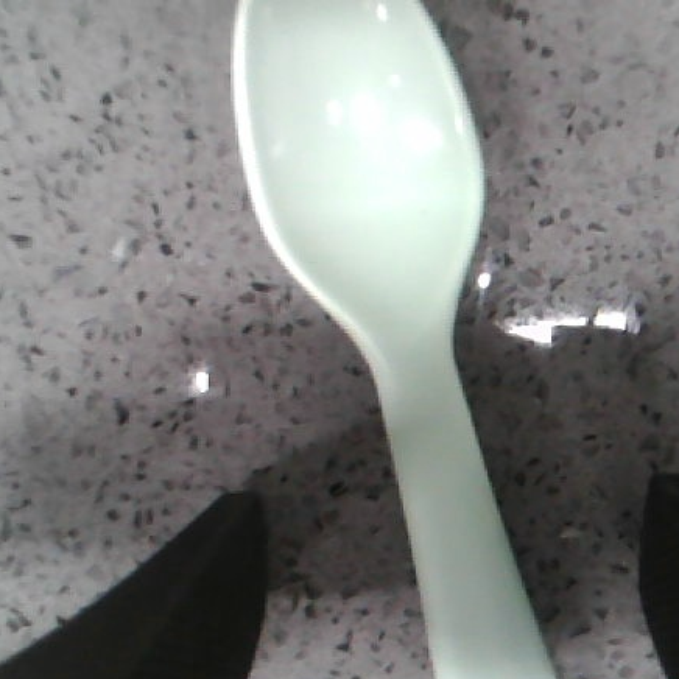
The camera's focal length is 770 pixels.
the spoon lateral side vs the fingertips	left
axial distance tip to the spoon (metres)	0.012
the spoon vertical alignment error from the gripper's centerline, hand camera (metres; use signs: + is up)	0.058
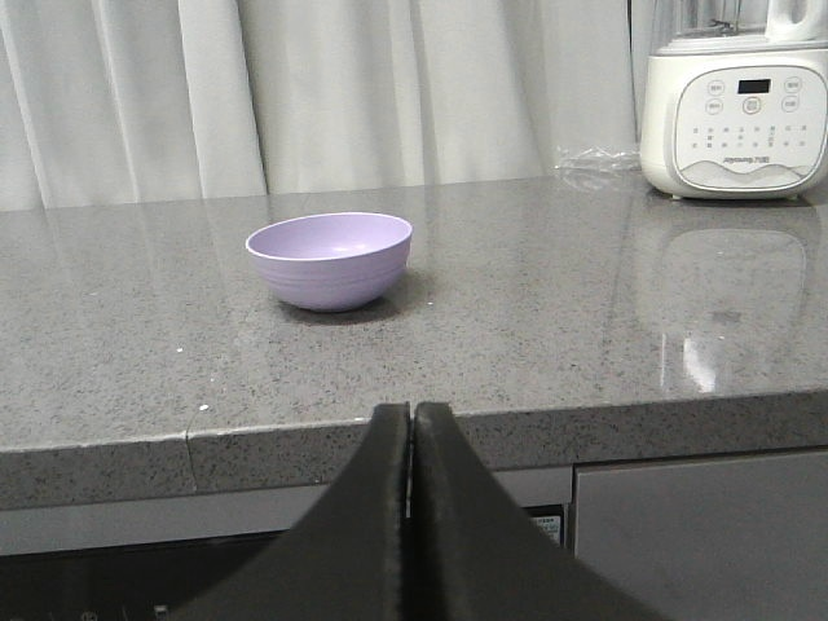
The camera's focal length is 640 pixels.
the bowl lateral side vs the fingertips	left
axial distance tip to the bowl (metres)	0.337
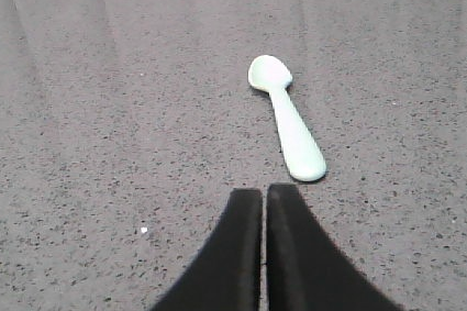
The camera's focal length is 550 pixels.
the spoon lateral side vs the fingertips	right
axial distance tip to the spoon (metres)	0.286
